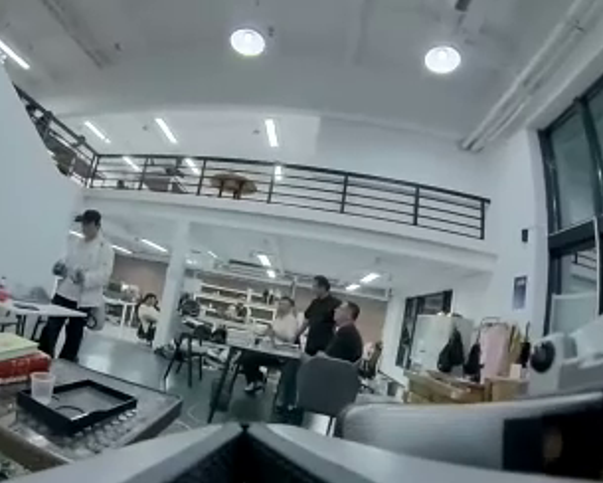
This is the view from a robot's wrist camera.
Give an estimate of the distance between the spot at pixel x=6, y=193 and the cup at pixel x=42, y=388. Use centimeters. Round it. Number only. 293
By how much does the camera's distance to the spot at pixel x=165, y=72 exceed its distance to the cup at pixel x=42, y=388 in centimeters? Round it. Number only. 453
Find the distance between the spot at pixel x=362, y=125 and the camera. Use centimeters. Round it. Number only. 578
